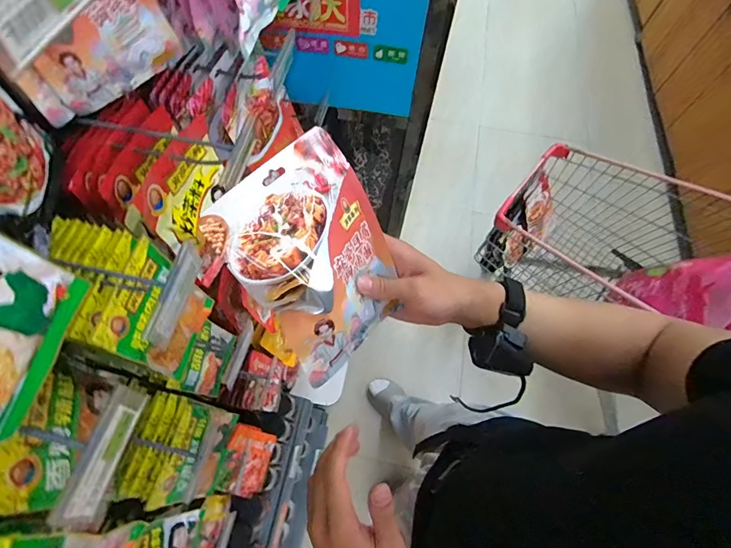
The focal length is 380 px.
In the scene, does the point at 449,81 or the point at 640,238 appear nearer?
the point at 640,238

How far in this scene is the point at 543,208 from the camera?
121.6cm

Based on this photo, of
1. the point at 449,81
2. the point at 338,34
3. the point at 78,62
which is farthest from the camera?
the point at 449,81

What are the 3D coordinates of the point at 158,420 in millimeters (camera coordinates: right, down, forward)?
(-312, 219, 563)

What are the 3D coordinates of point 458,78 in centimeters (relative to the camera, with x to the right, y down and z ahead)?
(48.4, -103.7, 203.1)

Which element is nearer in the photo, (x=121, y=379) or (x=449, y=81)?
(x=121, y=379)

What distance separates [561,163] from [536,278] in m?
0.36

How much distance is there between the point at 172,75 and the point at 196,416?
1.686 feet

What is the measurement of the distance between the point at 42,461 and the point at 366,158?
36.40 inches

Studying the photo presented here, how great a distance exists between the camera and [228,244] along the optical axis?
0.28m

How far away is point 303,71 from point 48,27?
28.02 inches

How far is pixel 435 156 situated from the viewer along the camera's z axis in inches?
71.46

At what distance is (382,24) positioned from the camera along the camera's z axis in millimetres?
724

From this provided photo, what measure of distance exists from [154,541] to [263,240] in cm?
52.2

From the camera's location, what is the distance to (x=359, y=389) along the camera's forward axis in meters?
1.45

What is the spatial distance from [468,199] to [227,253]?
1.64 metres

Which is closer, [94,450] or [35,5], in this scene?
[35,5]

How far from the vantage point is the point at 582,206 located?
1215 millimetres

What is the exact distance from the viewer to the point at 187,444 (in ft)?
1.89

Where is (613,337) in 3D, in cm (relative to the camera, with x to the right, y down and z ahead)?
(25.3, 6.4, 40.9)

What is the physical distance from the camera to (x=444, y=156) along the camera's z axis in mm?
1833

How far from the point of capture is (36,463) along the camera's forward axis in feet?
1.15

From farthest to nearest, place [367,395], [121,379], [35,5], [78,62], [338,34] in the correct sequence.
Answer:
1. [367,395]
2. [338,34]
3. [121,379]
4. [78,62]
5. [35,5]
